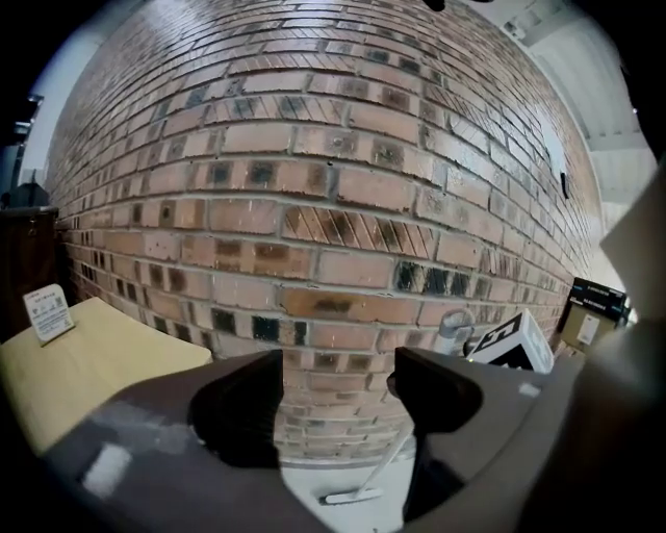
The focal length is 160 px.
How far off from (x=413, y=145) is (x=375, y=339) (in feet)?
1.096

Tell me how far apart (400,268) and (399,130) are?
0.220 meters

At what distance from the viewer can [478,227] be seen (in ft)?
0.763

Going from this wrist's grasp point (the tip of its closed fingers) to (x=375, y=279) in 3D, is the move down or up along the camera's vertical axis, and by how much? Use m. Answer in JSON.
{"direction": "up", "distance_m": 0.039}

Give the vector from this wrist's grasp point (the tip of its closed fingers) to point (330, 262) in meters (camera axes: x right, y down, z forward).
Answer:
(-0.019, -0.064, 0.117)

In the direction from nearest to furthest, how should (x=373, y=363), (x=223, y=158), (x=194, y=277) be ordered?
1. (x=223, y=158)
2. (x=194, y=277)
3. (x=373, y=363)

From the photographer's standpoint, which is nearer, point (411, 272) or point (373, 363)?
point (411, 272)

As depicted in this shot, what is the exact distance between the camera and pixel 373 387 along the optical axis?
298mm

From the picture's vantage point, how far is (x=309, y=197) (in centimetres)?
20.4

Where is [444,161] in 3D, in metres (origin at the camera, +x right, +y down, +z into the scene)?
(0.179, -0.182, 0.202)

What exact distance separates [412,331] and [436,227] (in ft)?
0.628

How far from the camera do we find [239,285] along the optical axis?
0.731 ft

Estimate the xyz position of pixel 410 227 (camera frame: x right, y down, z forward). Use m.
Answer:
(0.111, -0.066, 0.224)

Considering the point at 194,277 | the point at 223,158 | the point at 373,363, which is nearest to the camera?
the point at 223,158

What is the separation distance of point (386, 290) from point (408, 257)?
0.063 metres

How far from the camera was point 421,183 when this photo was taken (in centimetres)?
20.9

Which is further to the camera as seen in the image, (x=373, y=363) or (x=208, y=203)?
(x=373, y=363)

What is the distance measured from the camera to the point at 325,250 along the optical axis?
0.730 ft

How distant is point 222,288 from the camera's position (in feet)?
0.726

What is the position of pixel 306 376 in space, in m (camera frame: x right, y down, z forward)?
(-0.063, 0.211, 0.274)

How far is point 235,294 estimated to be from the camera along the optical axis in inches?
8.87

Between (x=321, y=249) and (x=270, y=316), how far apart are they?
0.138 meters

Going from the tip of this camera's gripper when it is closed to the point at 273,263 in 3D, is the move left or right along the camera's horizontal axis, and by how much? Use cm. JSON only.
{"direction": "left", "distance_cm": 10.3}

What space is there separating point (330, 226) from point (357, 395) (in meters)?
0.360

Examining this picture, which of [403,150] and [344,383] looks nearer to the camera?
[403,150]

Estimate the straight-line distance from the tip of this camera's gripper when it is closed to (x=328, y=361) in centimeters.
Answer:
19.9

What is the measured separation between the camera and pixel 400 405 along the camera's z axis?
1.084 ft
